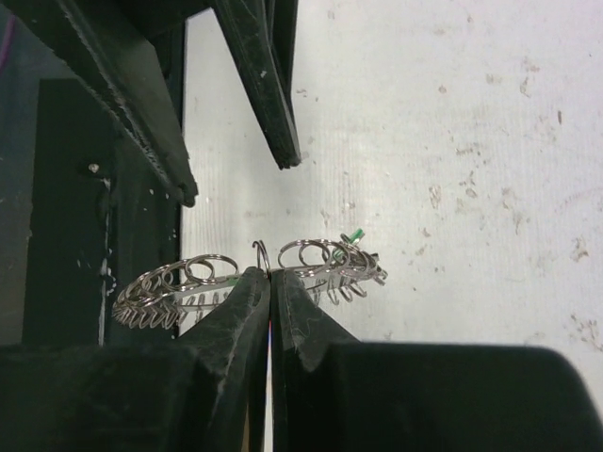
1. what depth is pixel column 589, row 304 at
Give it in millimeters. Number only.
364
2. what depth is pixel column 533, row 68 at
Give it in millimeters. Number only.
391
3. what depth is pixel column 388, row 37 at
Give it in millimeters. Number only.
390
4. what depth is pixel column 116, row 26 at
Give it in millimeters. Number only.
129
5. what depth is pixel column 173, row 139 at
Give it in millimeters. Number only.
142
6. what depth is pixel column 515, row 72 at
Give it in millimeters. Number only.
390
